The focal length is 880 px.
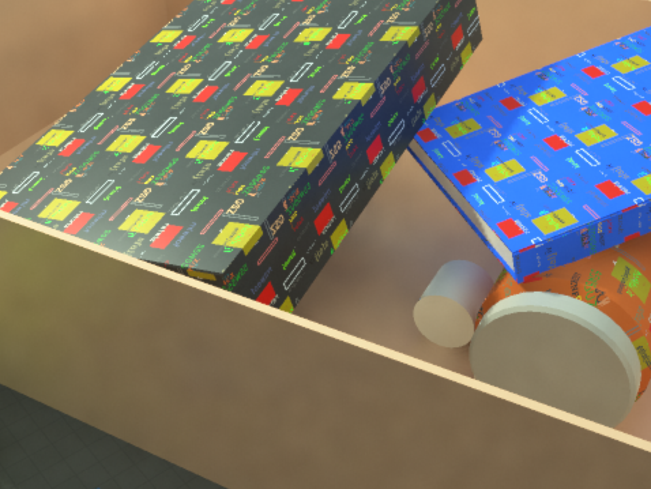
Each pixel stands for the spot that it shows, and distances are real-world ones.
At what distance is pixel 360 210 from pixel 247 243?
9.8cm

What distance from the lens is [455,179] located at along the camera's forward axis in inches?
18.24

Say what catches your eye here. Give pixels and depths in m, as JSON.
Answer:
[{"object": "jar", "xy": [582, 328], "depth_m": 0.395}, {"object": "cylinder", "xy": [452, 303], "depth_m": 0.475}, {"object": "box", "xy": [252, 124], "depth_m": 0.461}]

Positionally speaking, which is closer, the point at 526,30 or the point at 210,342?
the point at 210,342

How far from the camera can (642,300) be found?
41.6cm

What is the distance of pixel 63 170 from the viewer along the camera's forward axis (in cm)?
47.9

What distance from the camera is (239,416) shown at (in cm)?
38.2

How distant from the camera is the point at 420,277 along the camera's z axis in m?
0.55

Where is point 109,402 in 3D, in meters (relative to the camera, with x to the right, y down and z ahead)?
(-0.105, 0.077, 0.427)

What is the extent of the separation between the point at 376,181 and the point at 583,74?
0.14 meters

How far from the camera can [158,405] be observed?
1.338 feet

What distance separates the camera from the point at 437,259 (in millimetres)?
560

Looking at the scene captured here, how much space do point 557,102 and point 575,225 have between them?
112 millimetres

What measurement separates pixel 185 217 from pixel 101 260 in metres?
0.05

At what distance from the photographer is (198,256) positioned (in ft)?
1.26

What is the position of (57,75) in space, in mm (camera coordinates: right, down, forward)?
(-210, -133, 689)
